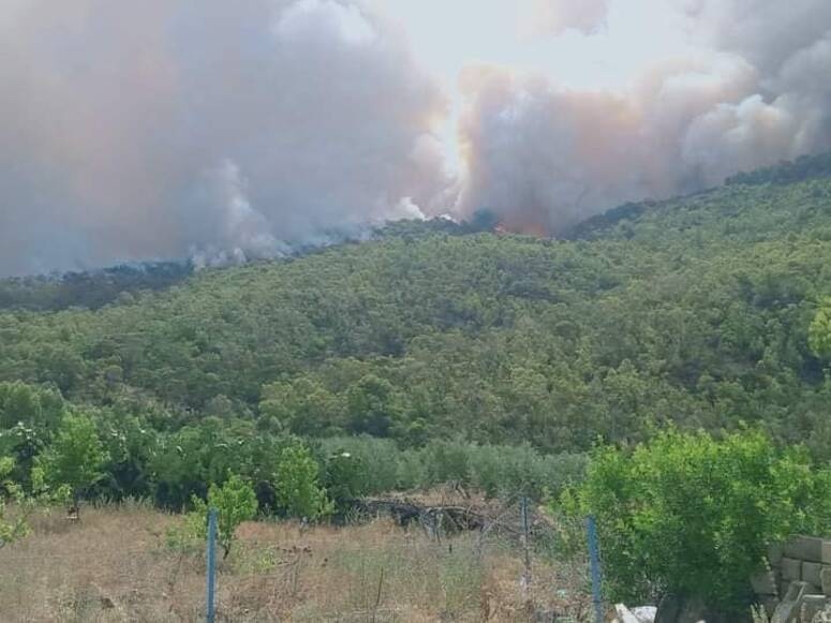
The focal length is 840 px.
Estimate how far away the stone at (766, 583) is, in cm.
809.4
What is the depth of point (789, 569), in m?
8.000
